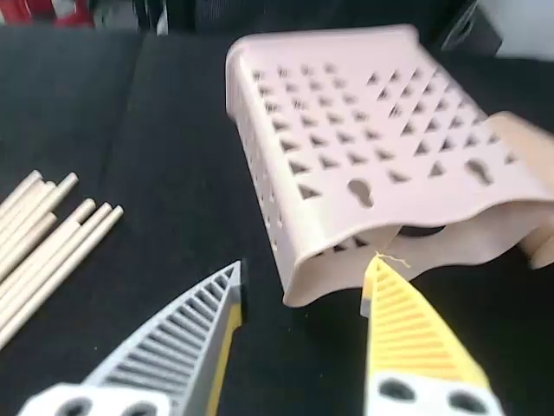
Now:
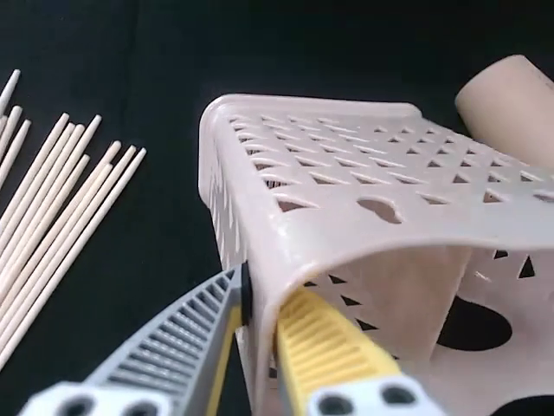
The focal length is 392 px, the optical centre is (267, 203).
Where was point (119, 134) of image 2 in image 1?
[95, 195]
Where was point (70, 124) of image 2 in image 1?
[40, 184]
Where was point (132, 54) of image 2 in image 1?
[120, 121]
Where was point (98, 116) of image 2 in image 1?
[73, 175]
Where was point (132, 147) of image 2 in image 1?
[106, 205]
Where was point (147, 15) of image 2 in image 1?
[139, 90]
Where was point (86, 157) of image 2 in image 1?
[51, 217]
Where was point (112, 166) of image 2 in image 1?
[80, 227]
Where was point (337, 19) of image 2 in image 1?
hidden
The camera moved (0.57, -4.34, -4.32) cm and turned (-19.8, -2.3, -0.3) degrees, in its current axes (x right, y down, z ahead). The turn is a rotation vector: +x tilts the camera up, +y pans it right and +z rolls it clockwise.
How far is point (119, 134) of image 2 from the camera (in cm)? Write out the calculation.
In image 1: (95, 195)
Lens distortion: small
Without the rotation = (95, 195) rotated by (19.8, 2.3, 0.3) degrees = (103, 53)
Parallax in y = 53 - 134 = -81 px
Pixels from centre = 53 - 203 = -150 px
Depth = (focal length * move down - pixels from centre * move ahead) / parallax = (392 * (-4.34) - (-150) * (-4.32)) / (-81) = (-1701.28 - 648) / (-81) = -2349.28 / (-81) = 29.0 cm
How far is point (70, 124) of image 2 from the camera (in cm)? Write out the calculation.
In image 1: (40, 184)
Lens distortion: small
Without the rotation = (40, 184) rotated by (19.8, 2.3, 0.3) degrees = (44, 41)
Parallax in y = 41 - 124 = -83 px
Pixels from centre = 41 - 203 = -162 px
Depth = (focal length * move down - pixels from centre * move ahead) / parallax = (392 * (-4.34) - (-162) * (-4.32)) / (-83) = (-1701.28 - 699.84) / (-83) = -2401.12 / (-83) = 28.9 cm
